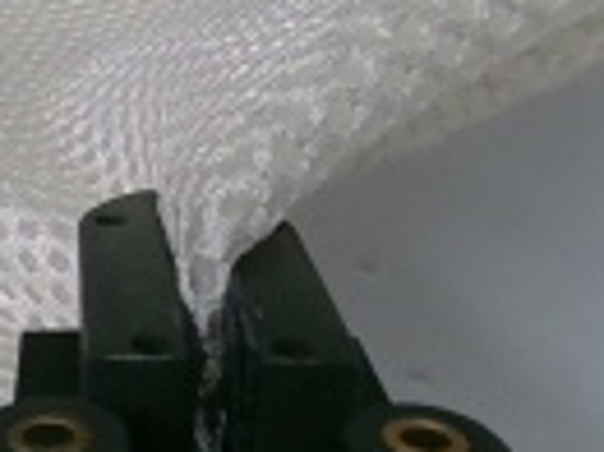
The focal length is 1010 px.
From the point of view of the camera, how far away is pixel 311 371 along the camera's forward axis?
7.7 centimetres

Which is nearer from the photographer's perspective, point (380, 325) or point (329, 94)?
point (329, 94)

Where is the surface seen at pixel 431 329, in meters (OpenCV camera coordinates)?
(0.021, 0.018, 0.182)

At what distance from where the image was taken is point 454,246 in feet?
0.62

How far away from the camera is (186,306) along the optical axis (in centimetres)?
9.4

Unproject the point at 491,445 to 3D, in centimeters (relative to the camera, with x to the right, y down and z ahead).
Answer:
(1.3, 1.5, 7.3)

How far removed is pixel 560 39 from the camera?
0.418 feet

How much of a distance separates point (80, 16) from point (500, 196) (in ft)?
0.28

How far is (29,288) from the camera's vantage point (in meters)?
0.11

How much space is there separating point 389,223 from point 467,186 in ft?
0.05

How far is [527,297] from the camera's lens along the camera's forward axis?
18.3cm

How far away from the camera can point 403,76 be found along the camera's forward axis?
0.12 metres

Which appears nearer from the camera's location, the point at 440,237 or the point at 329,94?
the point at 329,94

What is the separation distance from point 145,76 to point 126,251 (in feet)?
0.26

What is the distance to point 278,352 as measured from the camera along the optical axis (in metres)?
0.08

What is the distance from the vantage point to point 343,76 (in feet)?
0.37

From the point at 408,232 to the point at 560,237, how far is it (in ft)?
0.08

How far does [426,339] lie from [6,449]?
0.12 meters

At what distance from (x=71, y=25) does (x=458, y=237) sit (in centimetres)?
8.4

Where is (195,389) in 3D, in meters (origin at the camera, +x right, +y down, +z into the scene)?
(-0.009, 0.013, 0.080)
